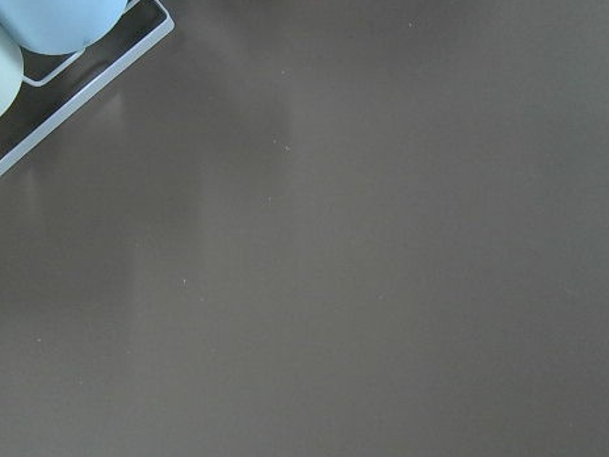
the cup rack located at 51,135 to the spot at pixel 347,13 straight line: 21.6 cm
the spot at pixel 540,21 to the spot at pixel 499,282 straight line: 17.6 cm
the spot at pixel 483,335 to the spot at pixel 125,339 straight line: 22.8 cm
